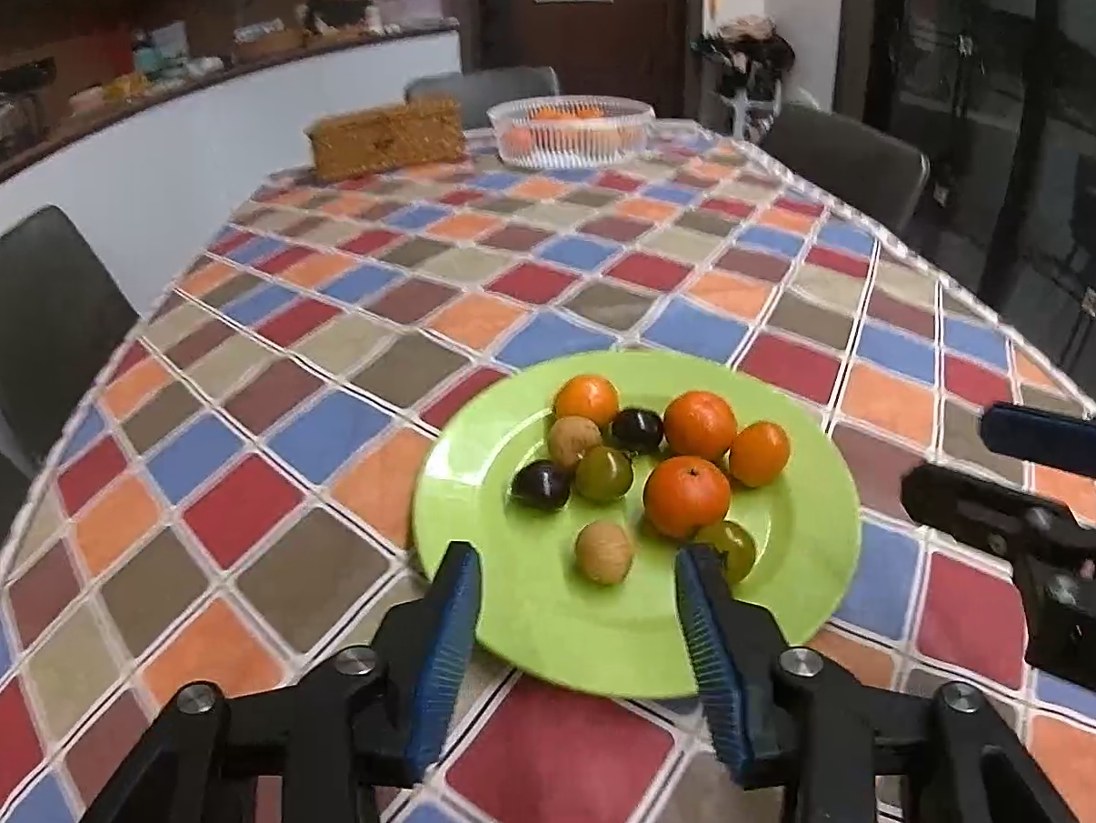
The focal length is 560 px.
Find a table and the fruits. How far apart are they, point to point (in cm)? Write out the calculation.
Table: at (294, 378), depth ≈ 37.4 cm
Fruits: at (685, 496), depth ≈ 24.4 cm
Gap in the image plane ≈ 26.4 cm
Depth gap = 37.4 - 24.4 = 13.0 cm
Straight-line distance = √(gap in the image plane² + depth gap²) = √(26.4² + 13.0²) = 29.4 cm
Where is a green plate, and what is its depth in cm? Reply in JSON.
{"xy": [493, 506], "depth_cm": 27.0}
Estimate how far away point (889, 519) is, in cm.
26.7
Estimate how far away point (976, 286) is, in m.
1.303
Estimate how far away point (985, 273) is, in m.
1.208
